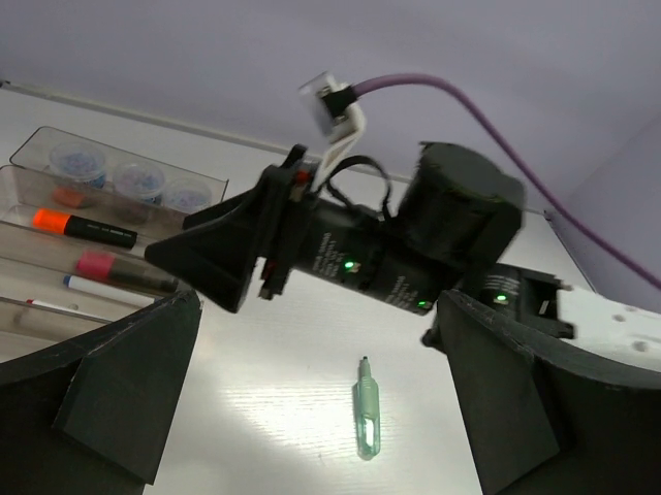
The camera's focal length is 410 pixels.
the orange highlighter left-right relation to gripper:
Left.
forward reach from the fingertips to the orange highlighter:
22.4 cm.
